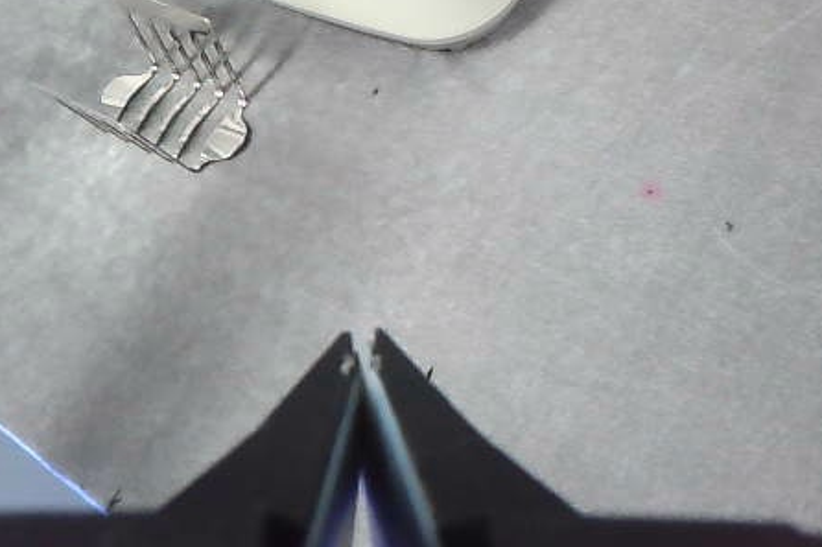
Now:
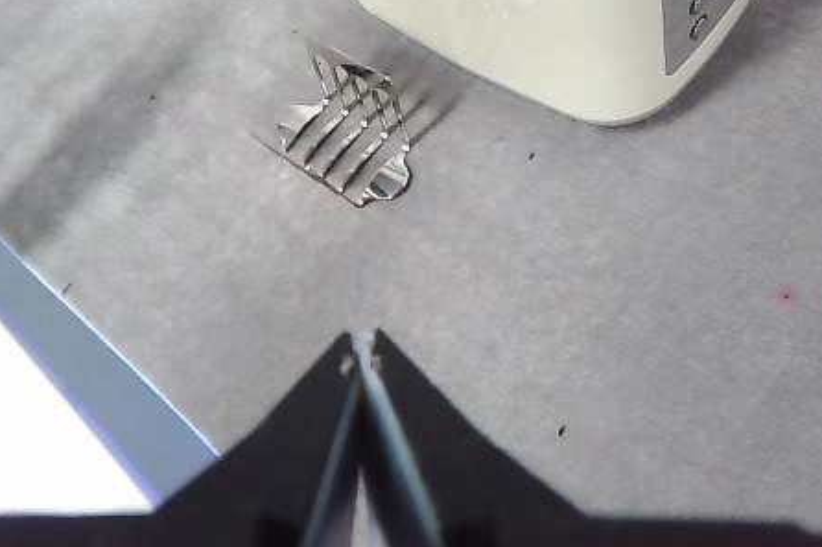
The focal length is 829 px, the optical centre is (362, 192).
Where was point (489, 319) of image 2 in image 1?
[343, 268]
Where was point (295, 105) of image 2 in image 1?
[121, 77]
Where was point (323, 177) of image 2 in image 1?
[155, 147]
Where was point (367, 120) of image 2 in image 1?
[200, 81]
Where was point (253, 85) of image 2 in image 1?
[74, 64]
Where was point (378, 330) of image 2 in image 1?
[224, 300]
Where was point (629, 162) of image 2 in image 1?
[476, 83]
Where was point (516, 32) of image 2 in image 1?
out of view
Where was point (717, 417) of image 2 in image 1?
[593, 329]
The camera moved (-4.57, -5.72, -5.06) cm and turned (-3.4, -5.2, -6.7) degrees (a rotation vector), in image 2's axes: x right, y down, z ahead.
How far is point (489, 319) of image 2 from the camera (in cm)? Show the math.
Same point in image 1: (343, 268)
Lens distortion: small
With the camera's turn undone = (343, 268) rotated by (3.4, 5.2, 6.7) degrees = (412, 220)
Shift in y = 220 - 319 = -99 px
Pixels from centre = 220 - 192 = 28 px
Depth = (focal length * move down - pixels from centre * move ahead) / shift = (829 * (-5.72) - 28 * (-5.06)) / (-99) = (-4741.88 - (-141.68)) / (-99) = -4600.2 / (-99) = 46.5 cm
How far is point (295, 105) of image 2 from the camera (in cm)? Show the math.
Same point in image 1: (121, 77)
Lens distortion: small
With the camera's turn undone = (121, 77) rotated by (3.4, 5.2, 6.7) degrees = (216, 7)
Shift in y = 7 - 105 = -98 px
Pixels from centre = 7 - 192 = -185 px
Depth = (focal length * move down - pixels from centre * move ahead) / shift = (829 * (-5.72) - (-185) * (-5.06)) / (-98) = (-4741.88 - 936.1) / (-98) = -5677.98 / (-98) = 57.9 cm
